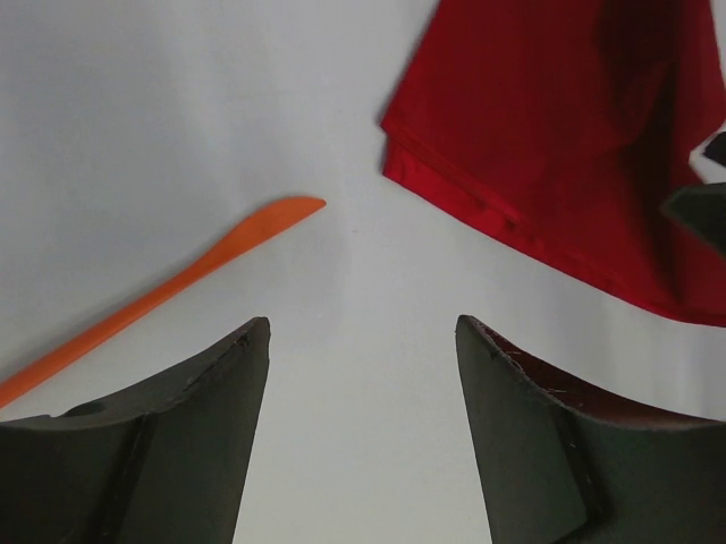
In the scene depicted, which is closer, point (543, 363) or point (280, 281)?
point (543, 363)

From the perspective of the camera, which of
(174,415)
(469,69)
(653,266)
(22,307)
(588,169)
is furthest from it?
(653,266)

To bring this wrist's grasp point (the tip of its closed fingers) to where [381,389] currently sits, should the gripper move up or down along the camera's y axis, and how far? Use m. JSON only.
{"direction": "down", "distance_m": 0.051}

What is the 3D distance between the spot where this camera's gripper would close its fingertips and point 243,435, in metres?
0.05

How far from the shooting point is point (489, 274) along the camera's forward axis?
0.28 metres

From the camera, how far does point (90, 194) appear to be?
176 millimetres

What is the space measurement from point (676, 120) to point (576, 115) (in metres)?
0.10

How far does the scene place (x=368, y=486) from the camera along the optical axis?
25.9 cm

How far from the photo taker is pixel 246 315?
0.694 feet

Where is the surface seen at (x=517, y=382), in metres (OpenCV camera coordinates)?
(0.032, 0.023, 0.090)

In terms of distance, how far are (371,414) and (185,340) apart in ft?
0.37

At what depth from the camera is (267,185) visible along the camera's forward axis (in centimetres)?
20.6

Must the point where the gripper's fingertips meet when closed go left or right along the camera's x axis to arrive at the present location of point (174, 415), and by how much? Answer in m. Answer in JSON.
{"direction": "left", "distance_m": 0.031}

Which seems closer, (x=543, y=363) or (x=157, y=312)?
(x=543, y=363)

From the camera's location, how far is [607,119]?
298 mm

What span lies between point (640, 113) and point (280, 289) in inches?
11.12

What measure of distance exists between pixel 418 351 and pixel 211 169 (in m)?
0.15

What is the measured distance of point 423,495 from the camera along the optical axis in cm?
28.0

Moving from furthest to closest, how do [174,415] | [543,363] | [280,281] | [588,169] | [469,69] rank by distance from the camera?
[588,169] > [469,69] > [280,281] > [543,363] > [174,415]

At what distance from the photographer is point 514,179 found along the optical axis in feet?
0.89

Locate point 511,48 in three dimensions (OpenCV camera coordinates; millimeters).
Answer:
(84, -127, 252)

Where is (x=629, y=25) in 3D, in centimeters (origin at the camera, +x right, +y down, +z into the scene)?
(17.6, -16.2, 29.2)

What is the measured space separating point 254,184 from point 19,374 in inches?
4.79

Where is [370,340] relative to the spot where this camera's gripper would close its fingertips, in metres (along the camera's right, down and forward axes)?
(0.005, 0.022, 0.095)

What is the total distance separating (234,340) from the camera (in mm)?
117

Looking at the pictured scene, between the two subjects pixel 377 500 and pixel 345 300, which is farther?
pixel 377 500

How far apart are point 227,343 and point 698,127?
38.5 cm
